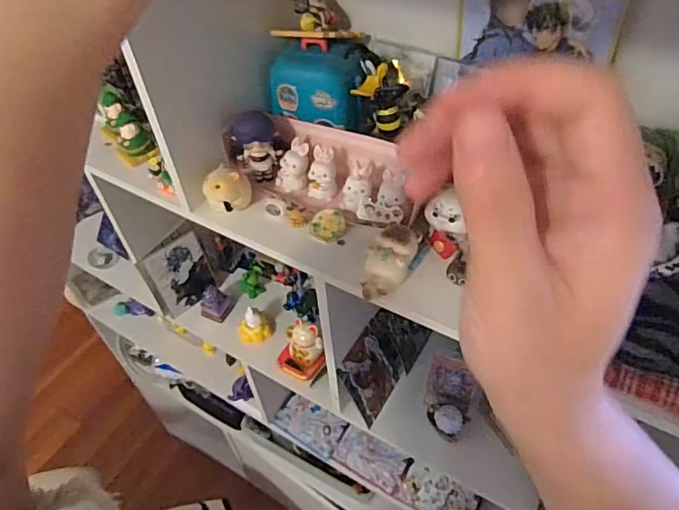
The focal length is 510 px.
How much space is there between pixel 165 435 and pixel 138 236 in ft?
3.644

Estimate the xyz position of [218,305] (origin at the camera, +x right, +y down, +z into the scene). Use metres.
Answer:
(-0.188, 0.078, 0.797)

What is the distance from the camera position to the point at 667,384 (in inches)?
13.85

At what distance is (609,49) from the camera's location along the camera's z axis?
0.422 m

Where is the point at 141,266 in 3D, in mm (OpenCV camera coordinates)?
(-284, 16, 738)

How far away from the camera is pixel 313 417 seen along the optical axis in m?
0.941

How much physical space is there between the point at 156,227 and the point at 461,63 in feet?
1.546

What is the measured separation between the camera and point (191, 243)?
2.565 ft

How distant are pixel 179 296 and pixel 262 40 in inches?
16.91

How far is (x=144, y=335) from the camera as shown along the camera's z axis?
3.745 ft

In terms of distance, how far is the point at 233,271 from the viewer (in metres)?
0.889

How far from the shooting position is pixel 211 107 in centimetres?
56.3

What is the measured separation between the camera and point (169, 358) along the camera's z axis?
1.090m

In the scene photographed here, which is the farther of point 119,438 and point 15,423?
point 119,438

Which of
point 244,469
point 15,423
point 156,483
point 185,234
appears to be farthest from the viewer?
point 156,483

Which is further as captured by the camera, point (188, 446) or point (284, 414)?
point (188, 446)

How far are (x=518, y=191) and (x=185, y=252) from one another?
700 millimetres

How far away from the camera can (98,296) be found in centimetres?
114.4

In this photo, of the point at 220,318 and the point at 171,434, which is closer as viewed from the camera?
the point at 220,318

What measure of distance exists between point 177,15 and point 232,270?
0.461 metres

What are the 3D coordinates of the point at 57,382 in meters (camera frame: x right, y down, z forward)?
(-0.946, 0.427, 1.720)

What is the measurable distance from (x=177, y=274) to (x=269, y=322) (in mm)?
159

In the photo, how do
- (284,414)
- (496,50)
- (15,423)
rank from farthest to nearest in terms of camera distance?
(284,414) → (496,50) → (15,423)
